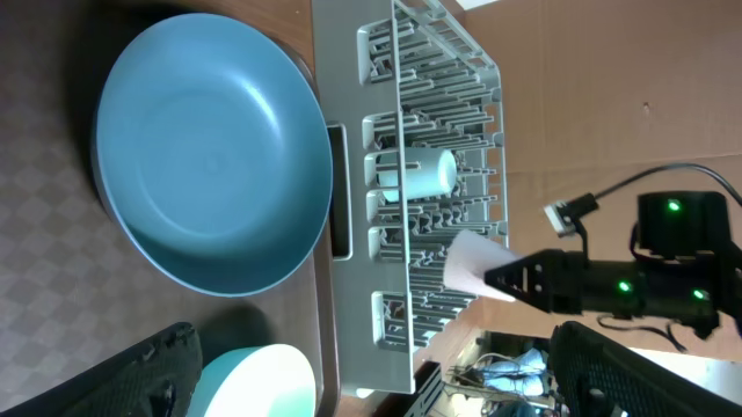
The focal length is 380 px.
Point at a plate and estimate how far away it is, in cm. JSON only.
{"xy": [209, 162], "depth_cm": 30.4}
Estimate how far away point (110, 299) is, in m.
0.241
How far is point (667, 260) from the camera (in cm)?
36.0
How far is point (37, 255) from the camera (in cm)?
21.0
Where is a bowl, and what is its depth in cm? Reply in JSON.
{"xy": [261, 382], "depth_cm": 30.2}
